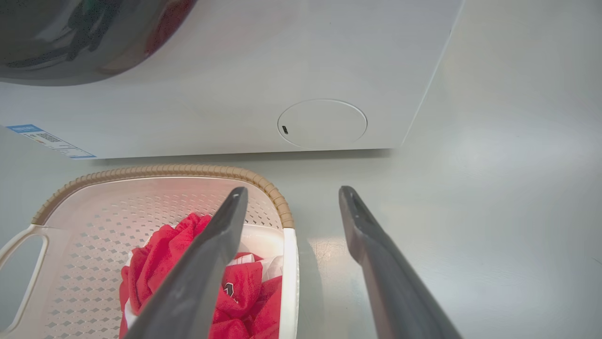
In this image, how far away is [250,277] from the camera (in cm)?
24.5

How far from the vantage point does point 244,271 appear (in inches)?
9.65

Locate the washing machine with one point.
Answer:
(234,70)
